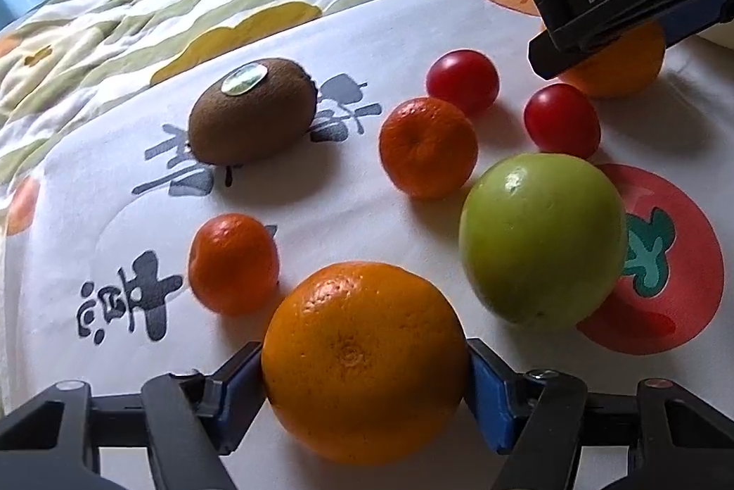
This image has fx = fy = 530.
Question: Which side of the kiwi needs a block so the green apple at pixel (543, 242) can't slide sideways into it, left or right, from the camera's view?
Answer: Right.

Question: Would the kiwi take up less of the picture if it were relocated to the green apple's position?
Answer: No.

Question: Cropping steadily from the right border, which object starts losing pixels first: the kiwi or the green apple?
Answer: The green apple.

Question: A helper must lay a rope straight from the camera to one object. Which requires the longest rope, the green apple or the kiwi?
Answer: The kiwi.

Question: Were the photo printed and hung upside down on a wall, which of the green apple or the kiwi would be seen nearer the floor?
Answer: The kiwi.

